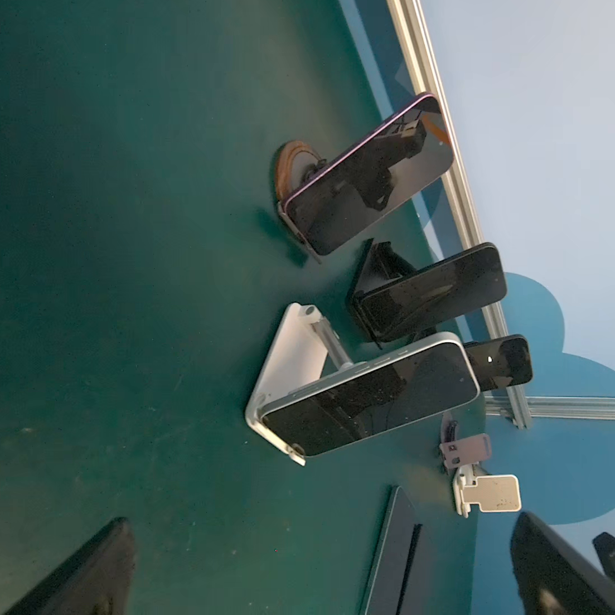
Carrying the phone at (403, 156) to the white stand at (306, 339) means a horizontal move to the left in the frame.
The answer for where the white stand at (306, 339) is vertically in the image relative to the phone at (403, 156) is down.
